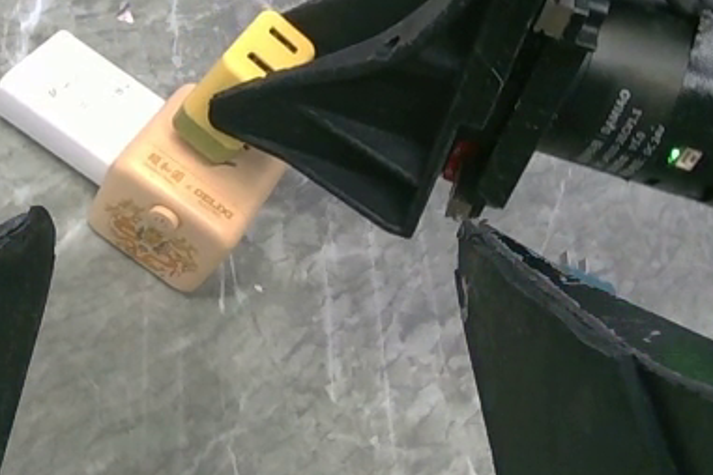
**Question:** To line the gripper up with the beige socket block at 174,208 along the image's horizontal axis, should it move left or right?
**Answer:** left

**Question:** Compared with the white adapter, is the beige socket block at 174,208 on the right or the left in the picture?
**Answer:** right

